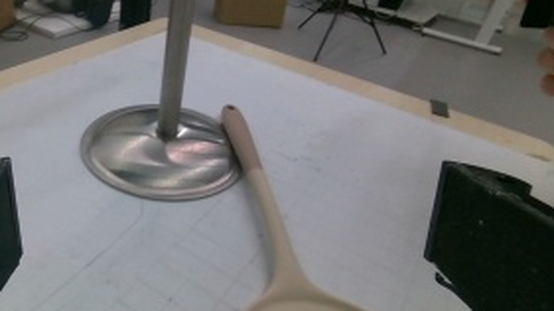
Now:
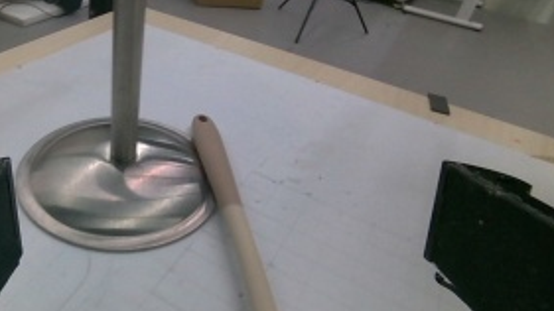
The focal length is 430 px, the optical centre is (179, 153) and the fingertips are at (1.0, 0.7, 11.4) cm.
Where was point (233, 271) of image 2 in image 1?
[255, 219]
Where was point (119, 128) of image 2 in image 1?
[166, 108]
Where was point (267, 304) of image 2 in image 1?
[282, 237]
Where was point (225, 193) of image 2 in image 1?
[250, 161]
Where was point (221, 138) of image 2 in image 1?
[246, 122]
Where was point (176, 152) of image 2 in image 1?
[208, 134]
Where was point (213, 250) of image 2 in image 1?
[239, 204]
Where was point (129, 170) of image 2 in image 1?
[170, 143]
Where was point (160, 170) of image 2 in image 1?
[194, 147]
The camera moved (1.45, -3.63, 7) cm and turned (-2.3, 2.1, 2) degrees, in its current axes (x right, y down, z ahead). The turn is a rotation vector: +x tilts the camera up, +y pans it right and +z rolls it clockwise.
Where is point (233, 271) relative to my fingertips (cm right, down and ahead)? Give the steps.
In image 1: (255, 219)
Lens distortion: small
With the camera's turn undone = (255, 219) rotated by (2.3, -2.1, -2) degrees = (240, 199)
Shift in y = 199 - 271 = -72 px
Pixels from centre = 199 - 153 = 46 px
Depth = (focal length * move down - pixels from centre * move ahead) / shift = (430 * (-3.63) - 46 * 7) / (-72) = (-1560.9 - 322) / (-72) = -1882.9 / (-72) = 26.2 cm
Right of the camera = (x - centre x) * depth / focal length = (233 - 179) * 26.2 / 430 = 3.3 cm
Down from the camera = (y - centre y) * depth / focal length = (271 - 153) * 26.2 / 430 = 7.2 cm
From the fingertips = (right, down, depth) - fingertips = (3.3, 7.2, 26.2) - (1.0, 0.7, 11.4) = (2.3, 6.5, 14.8) cm
If I closed now, would that point be between the fingertips? no
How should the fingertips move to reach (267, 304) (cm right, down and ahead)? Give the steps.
In image 1: (282, 237)
Lens distortion: small
With the camera's turn undone = (282, 237) rotated by (2.3, -2.1, -2) degrees = (267, 215)
Shift in y = 215 - 304 = -89 px
Pixels from centre = 215 - 153 = 62 px
Depth = (focal length * move down - pixels from centre * move ahead) / shift = (430 * (-3.63) - 62 * 7) / (-89) = (-1560.9 - 434) / (-89) = -1994.9 / (-89) = 22.4 cm
Right of the camera = (x - centre x) * depth / focal length = (267 - 179) * 22.4 / 430 = 4.6 cm
Down from the camera = (y - centre y) * depth / focal length = (304 - 153) * 22.4 / 430 = 7.9 cm
From the fingertips = (right, down, depth) - fingertips = (4.6, 7.9, 22.4) - (1.0, 0.7, 11.4) = (3.6, 7.2, 11.0) cm
If I closed now, would that point be between the fingertips? no
